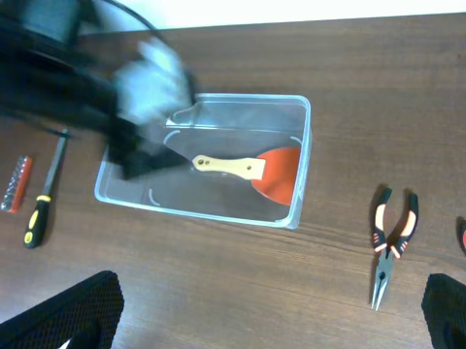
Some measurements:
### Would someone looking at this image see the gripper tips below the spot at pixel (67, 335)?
No.

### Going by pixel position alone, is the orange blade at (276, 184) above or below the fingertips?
Above.

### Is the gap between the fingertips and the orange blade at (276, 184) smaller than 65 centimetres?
Yes.

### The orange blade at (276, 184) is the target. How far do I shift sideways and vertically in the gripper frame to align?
Right: 0.4 centimetres; down: 15.1 centimetres.

